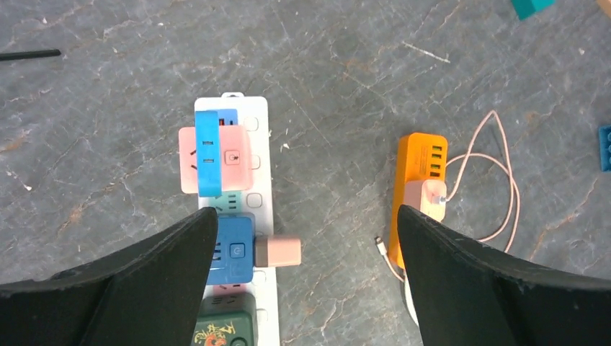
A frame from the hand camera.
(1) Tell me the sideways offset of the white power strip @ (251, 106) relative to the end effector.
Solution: 62 mm left
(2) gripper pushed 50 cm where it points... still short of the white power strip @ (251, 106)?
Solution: no
